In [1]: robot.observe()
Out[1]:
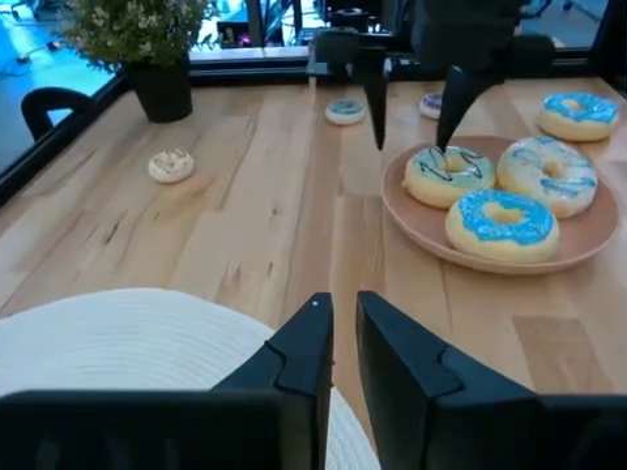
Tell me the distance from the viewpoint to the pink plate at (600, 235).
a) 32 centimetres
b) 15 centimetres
a
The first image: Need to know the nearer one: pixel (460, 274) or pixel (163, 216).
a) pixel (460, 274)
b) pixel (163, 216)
a
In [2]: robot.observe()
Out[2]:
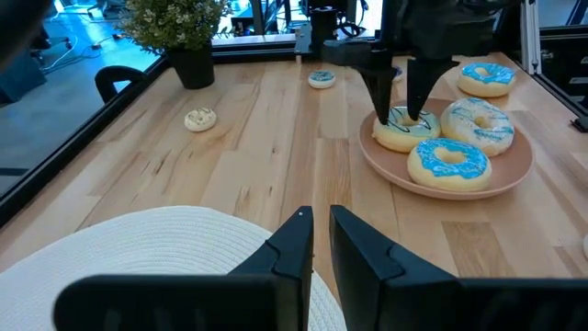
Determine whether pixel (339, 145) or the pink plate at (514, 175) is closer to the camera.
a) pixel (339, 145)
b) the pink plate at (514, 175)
b
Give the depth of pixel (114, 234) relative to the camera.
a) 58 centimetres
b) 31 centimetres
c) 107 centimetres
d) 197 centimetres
b
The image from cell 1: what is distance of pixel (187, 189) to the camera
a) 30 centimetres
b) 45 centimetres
b
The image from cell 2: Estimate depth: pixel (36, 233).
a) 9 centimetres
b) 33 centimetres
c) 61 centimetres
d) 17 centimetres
b
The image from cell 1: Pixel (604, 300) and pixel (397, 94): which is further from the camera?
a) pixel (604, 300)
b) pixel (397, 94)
b
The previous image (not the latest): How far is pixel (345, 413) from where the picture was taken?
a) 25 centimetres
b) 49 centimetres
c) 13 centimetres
a
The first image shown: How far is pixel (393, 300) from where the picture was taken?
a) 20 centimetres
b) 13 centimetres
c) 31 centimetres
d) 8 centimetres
c
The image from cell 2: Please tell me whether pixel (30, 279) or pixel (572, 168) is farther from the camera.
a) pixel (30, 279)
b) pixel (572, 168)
b
